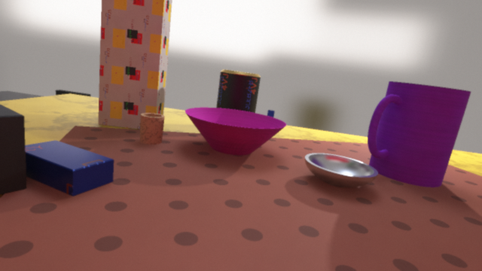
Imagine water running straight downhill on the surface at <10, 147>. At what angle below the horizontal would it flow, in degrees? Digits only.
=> 90
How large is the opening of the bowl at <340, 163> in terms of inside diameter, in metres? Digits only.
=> 0.072
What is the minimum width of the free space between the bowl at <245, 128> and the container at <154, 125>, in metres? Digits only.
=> 0.028
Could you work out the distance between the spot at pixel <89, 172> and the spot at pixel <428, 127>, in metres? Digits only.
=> 0.369
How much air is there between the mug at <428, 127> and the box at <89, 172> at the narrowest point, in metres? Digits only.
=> 0.294
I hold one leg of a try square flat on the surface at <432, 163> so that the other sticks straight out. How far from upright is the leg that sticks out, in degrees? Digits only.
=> 89
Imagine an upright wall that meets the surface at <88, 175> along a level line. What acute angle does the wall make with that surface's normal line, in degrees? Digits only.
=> 90
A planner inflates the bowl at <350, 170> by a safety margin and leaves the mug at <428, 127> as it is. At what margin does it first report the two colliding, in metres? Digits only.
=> 0.027
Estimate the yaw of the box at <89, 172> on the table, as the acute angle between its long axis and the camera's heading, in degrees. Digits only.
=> 67
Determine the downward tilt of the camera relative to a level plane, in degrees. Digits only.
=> 13
